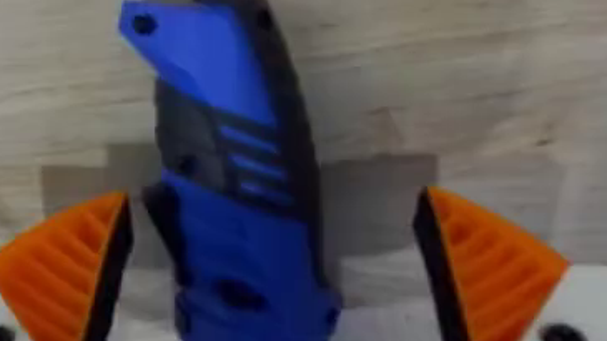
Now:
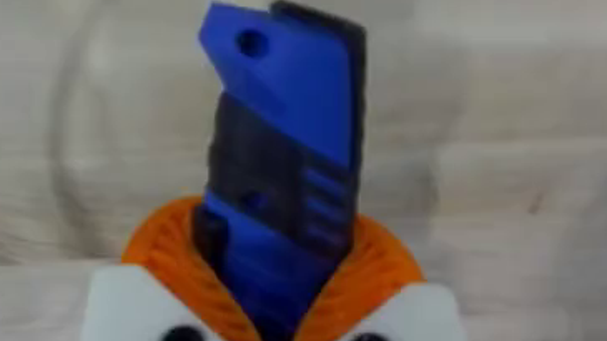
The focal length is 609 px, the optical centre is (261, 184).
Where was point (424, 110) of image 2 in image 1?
[380, 12]
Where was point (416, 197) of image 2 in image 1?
[378, 137]
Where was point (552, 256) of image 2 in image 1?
[575, 203]
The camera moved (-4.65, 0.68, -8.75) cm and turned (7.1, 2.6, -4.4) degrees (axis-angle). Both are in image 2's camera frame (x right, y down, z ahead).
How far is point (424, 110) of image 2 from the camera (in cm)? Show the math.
In image 1: (380, 12)
Lens distortion: small
Corrected for the turn = (380, 12) rotated by (-7.1, -2.6, 4.4) degrees = (358, 100)
Parallax in x = 358 - 424 = -66 px
Pixels from centre = 358 - 261 = 97 px
Depth = (focal length · move right - pixels from centre · move ahead) / parallax = (609 · (-4.65) - 97 · (-8.75)) / (-66) = (-2831.85 - (-848.75)) / (-66) = -1983.1 / (-66) = 30.0 cm
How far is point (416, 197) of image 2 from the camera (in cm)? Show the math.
In image 1: (378, 137)
Lens distortion: small
Corrected for the turn = (378, 137) rotated by (-7.1, -2.6, 4.4) degrees = (350, 221)
Parallax in x = 350 - 416 = -66 px
Pixels from centre = 350 - 261 = 89 px
Depth = (focal length · move right - pixels from centre · move ahead) / parallax = (609 · (-4.65) - 89 · (-8.75)) / (-66) = (-2831.85 - (-778.75)) / (-66) = -2053.1 / (-66) = 31.1 cm
